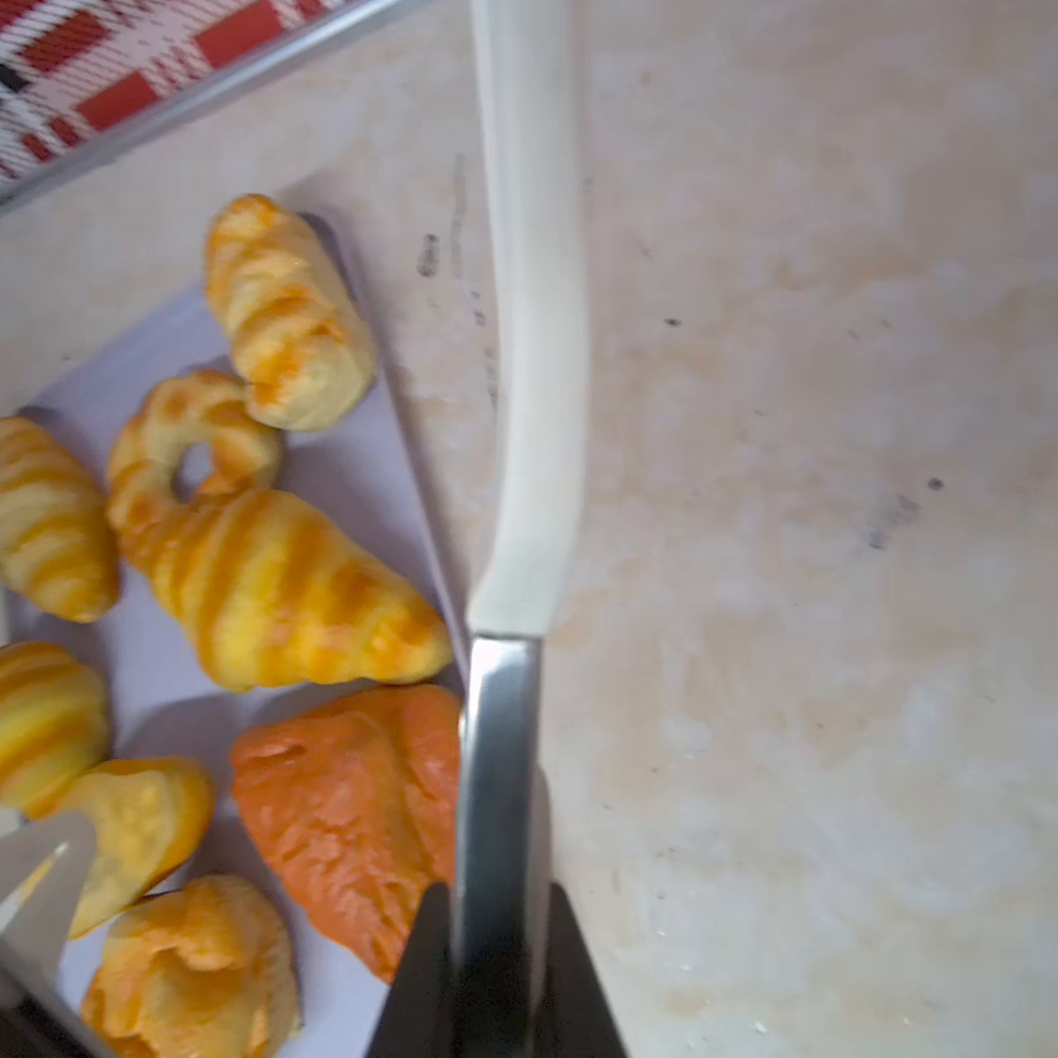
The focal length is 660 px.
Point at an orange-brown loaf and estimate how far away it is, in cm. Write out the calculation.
Pixel: (191, 1003)
Edges: (125, 911), (272, 1057)
Apparent size = √((272 − 125)² + (1057 − 911)²) = 207 px
Physical size ≈ 7.9 cm
Distance from the camera = focal length × physical size ÷ apparent size = 660 × 7.9 ÷ 207 = 25.2 cm
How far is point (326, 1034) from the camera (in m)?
0.278
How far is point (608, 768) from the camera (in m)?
0.253
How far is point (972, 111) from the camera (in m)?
0.245
